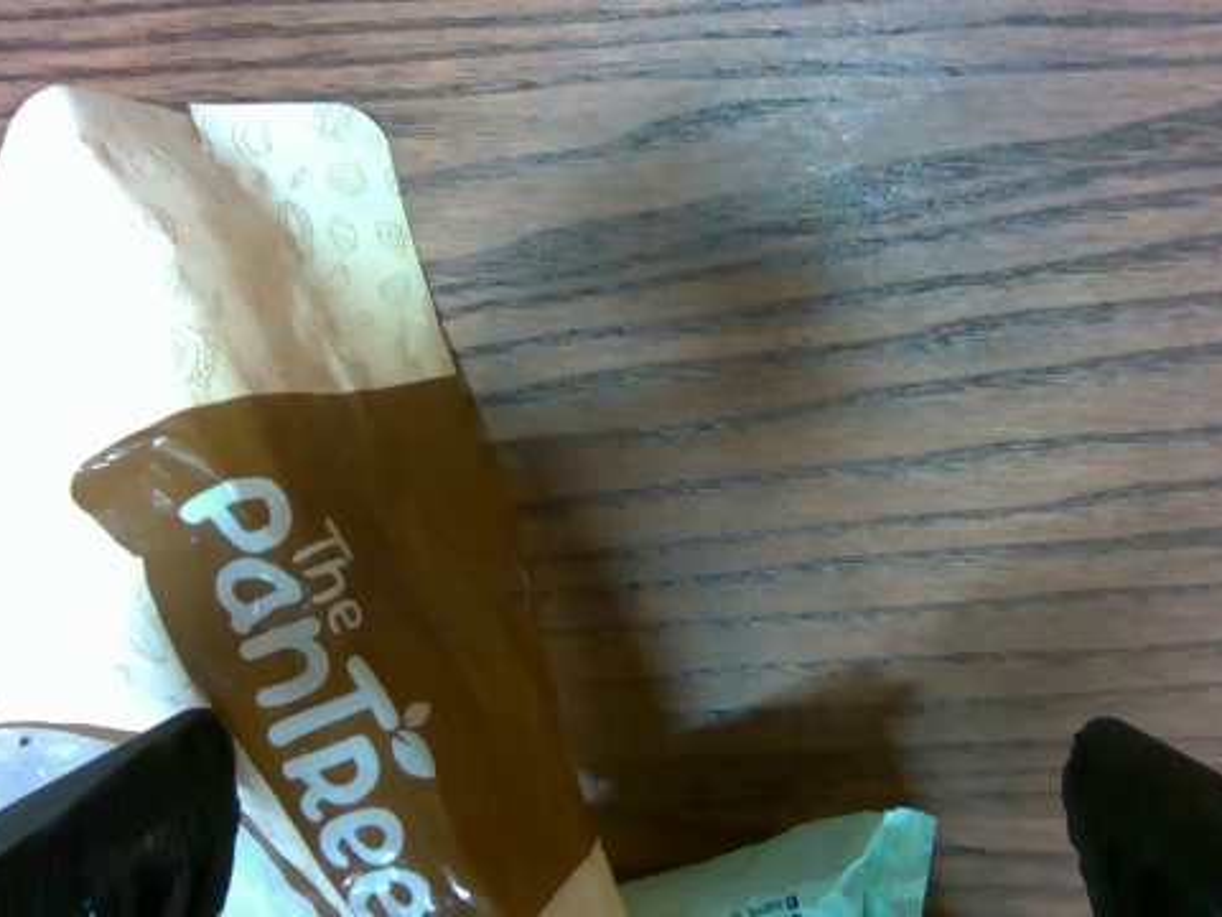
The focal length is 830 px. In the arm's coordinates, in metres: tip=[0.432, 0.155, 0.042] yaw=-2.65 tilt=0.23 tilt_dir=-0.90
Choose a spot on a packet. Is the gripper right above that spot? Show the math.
Packet: at (189, 510)
Going straight down, the gripper lands at: (685, 604)
Gap right in the picture ≈ -0.052 m
Gap up in the picture ≈ 0.029 m
Picture right, in the arm's axes = (cos(yaw), sin(yaw)) = (cos(-2.65), sin(-2.65)) = (-0.882, -0.472)
Picture up, in the arm's axes = (-sin(yaw), cos(yaw)) = (0.472, -0.882)
Move = gap right · picture right + gap up · picture up = -0.052 · (-0.882, -0.472) + 0.029 · (0.472, -0.882) = (0.060, -0.001) m
Goal = tip + move = (0.432, 0.155) + (0.060, -0.001) = (0.492, 0.154) m
Length of the move = √(0.060² + (-0.001)²) = 0.060 m
Lined up (within 0.02 m)? 0.060 ≥ 0.02, so no
